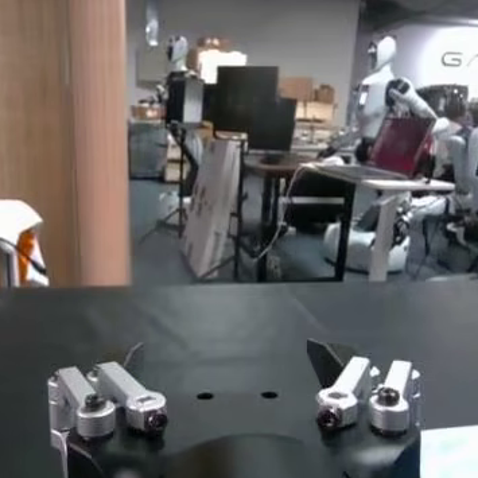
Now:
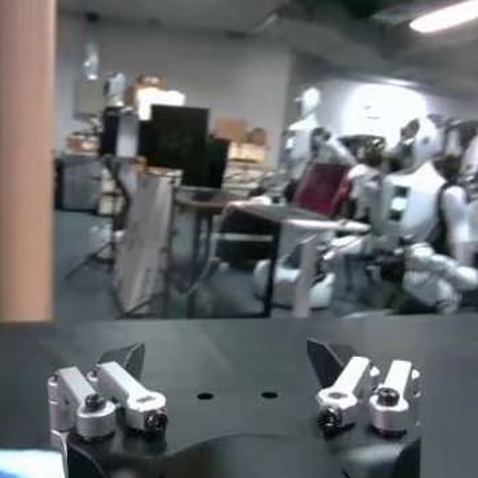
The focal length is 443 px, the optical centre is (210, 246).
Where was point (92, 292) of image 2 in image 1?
[163, 258]
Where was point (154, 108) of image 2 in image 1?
[220, 70]
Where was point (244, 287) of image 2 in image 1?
[314, 251]
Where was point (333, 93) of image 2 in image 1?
[409, 41]
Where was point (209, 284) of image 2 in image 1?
[278, 248]
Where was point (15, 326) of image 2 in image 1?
[112, 290]
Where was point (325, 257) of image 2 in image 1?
[404, 219]
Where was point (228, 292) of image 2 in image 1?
[297, 257]
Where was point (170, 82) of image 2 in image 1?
[231, 43]
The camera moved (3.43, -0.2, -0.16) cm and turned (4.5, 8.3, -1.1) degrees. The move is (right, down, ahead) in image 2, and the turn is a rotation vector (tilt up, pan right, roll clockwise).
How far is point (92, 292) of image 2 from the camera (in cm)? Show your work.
In image 1: (163, 258)
Lens distortion: small
Without the rotation = (163, 258) rotated by (-4.5, -8.3, 1.1) degrees = (96, 292)
Shift in x = 96 - 92 = 4 px, too small to triangulate
Depth ≈ 310.8 cm
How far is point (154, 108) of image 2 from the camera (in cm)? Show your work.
In image 1: (220, 70)
Lens distortion: small
Without the rotation = (220, 70) rotated by (-4.5, -8.3, 1.1) degrees = (159, 108)
Shift in x = 159 - 154 = 5 px, too small to triangulate
Depth ≈ 224.1 cm
